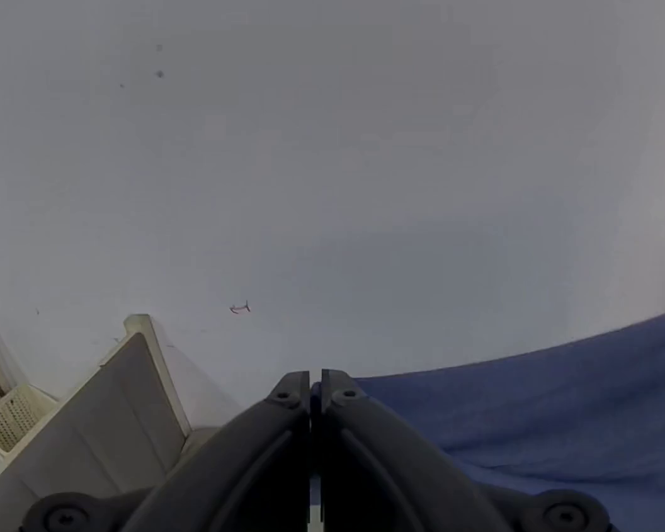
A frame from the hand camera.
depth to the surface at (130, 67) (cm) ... 60
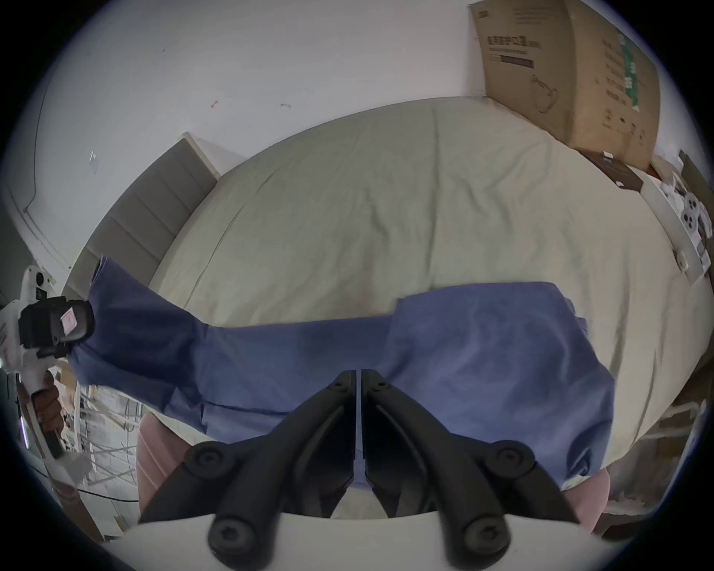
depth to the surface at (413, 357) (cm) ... 18
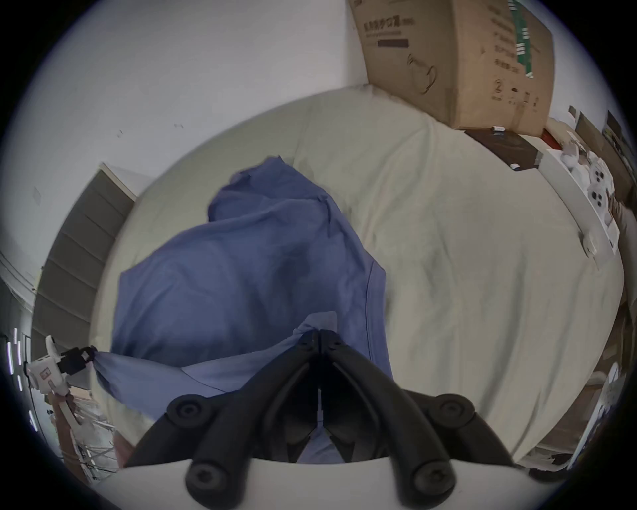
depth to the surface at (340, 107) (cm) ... 47
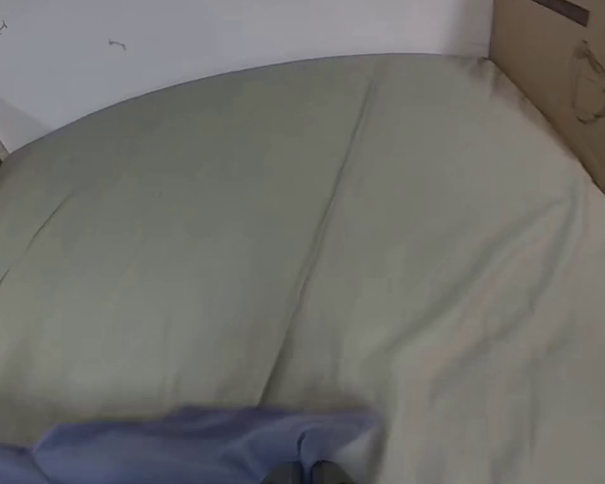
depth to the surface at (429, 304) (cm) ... 30
